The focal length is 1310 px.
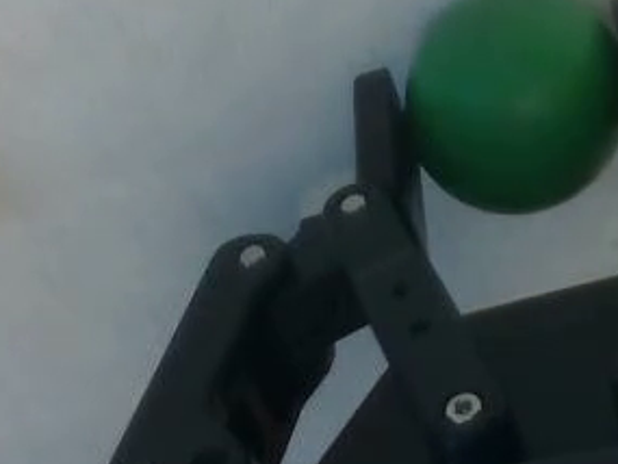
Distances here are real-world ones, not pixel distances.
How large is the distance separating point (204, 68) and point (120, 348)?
3.36 inches

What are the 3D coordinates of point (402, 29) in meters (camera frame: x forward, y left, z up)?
(0.269, -0.019, 0.041)

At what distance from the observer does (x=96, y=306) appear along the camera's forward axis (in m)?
0.322

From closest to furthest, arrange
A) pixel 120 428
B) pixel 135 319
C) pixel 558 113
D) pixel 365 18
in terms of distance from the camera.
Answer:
pixel 558 113
pixel 365 18
pixel 135 319
pixel 120 428

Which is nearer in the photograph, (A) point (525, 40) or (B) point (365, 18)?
(A) point (525, 40)

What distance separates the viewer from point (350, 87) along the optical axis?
278 mm

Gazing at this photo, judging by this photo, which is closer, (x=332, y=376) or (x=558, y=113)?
(x=558, y=113)

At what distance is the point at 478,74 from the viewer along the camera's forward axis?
0.749 feet

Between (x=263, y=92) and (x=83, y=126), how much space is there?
4.1 centimetres

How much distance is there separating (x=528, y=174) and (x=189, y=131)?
0.087 meters

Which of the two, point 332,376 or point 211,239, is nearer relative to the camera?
point 211,239

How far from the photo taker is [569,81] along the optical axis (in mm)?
228

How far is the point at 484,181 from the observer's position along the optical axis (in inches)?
9.16

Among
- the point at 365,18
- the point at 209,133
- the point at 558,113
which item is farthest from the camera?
the point at 209,133

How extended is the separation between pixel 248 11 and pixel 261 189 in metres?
0.044

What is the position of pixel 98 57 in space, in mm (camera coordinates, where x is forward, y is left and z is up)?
(278, 44, 36)

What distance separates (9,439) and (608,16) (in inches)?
7.59

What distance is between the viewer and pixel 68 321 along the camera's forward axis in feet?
1.069

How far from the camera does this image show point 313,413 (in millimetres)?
339

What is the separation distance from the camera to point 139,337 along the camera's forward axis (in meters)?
0.327

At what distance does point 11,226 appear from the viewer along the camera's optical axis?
308mm

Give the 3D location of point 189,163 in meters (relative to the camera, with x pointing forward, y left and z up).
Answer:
(0.293, 0.026, 0.015)

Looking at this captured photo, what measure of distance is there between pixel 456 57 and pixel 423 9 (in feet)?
0.123
